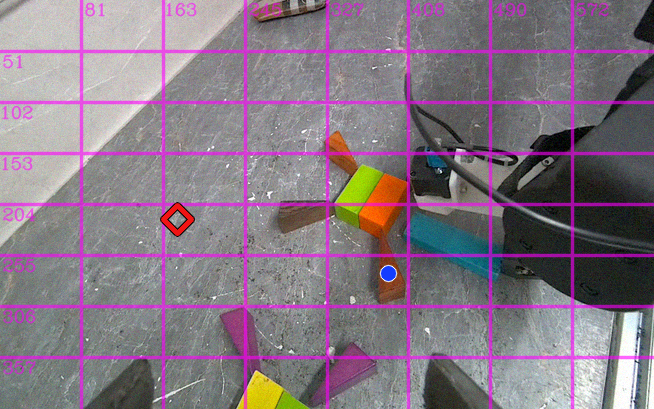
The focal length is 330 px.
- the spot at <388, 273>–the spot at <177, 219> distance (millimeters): 284
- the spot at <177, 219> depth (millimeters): 426
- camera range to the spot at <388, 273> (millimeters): 318
